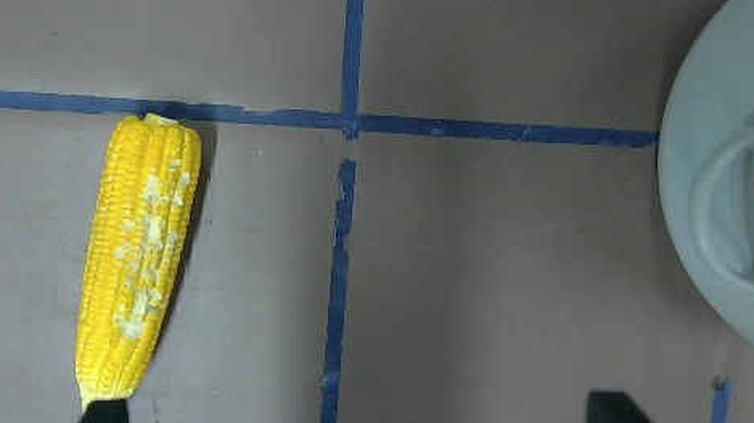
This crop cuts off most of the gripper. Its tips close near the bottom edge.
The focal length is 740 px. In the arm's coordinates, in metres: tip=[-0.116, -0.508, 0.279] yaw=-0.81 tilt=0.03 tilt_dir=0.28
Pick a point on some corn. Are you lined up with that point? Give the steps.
Corn: at (151, 166)
Where the gripper would land: (309, 204)
Error right in the picture ~ -0.083 m
Error up in the picture ~ 0.028 m
Picture right, in the arm's axes = (cos(yaw), sin(yaw)) = (cos(-0.81), sin(-0.81)) = (0.689, -0.724)
Picture up, in the arm's axes = (-sin(yaw), cos(yaw)) = (0.724, 0.689)
Move = error right * picture right + error up * picture up = -0.083 * (0.689, -0.724) + 0.028 * (0.724, 0.689) = (-0.037, 0.079) m
Target = tip + move = (-0.116, -0.508) + (-0.037, 0.079) = (-0.153, -0.429) m
Distance to move = sqrt((-0.037)**2 + 0.079**2) = 0.087 m
Lined up (within 0.02 m)? 0.087 >= 0.02, so no
